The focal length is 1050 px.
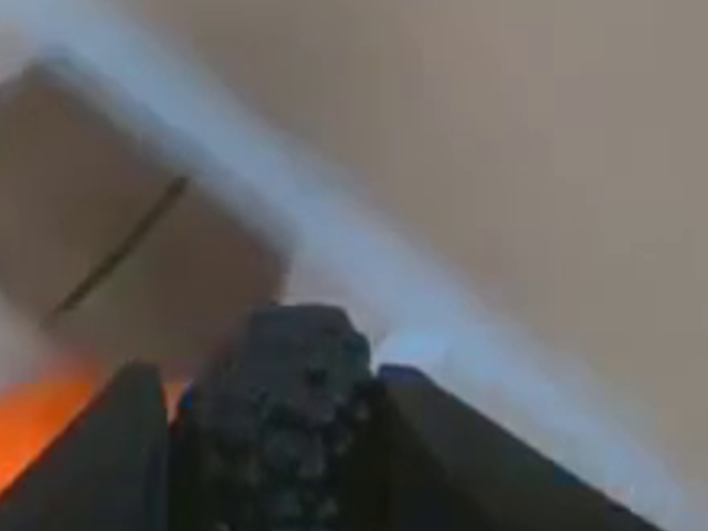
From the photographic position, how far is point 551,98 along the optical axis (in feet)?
0.698

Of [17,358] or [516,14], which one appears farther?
[17,358]

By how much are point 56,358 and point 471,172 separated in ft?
0.328

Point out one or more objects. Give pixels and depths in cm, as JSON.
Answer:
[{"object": "dark bumpy berry", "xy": [278, 445], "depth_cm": 10.0}]

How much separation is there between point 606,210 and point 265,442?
0.138 m

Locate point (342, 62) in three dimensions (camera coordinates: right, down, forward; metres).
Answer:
(-0.003, -0.040, 0.209)

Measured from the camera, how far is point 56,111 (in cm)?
16.4

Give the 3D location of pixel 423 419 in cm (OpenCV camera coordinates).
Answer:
(0.5, 1.3, 9.0)

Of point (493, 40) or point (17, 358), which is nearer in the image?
point (493, 40)

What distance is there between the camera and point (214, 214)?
16.7 centimetres

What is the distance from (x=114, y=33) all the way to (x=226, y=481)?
0.129m

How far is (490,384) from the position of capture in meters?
0.236

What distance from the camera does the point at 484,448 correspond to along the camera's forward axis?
8.3 centimetres

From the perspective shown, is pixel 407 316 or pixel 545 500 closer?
pixel 545 500

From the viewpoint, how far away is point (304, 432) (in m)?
0.101

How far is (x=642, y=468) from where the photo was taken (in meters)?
0.245

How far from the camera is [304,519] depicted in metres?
0.100

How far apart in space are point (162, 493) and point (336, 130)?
146 millimetres
